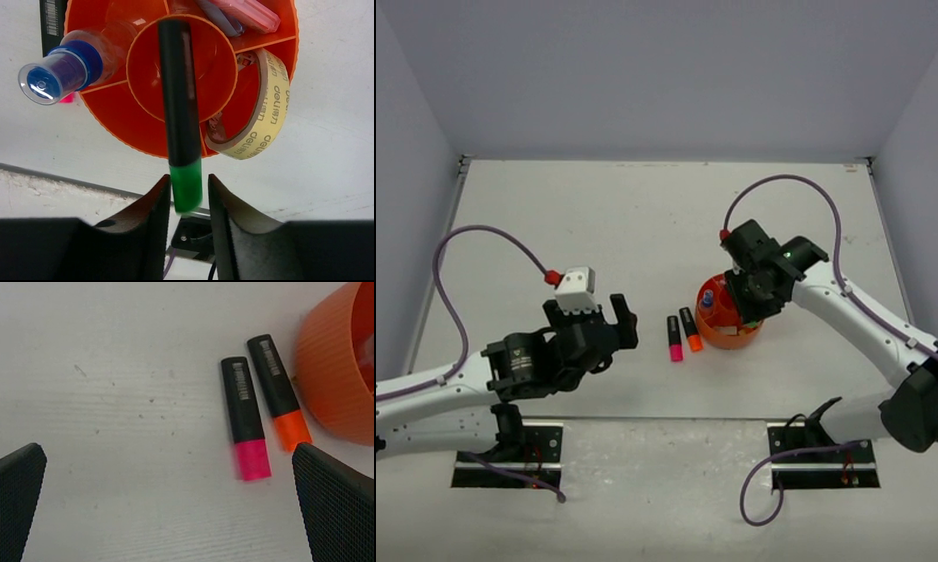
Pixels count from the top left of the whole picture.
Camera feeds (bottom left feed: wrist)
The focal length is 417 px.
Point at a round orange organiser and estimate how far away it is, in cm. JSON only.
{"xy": [337, 380], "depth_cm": 31.1}
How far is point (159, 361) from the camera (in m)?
0.345
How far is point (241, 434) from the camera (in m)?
0.341
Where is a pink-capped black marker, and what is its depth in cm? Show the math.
Position in the image: (245, 416)
Edge pixels: (234, 357), (255, 480)
Apparent span = √((255 − 234)² + (480 − 357)²) = 125 px
Physical span ≈ 10.4 cm
Depth = focal length × physical span ÷ apparent span = 417 × 10.4 ÷ 125 = 34.7 cm
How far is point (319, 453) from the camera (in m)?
0.132
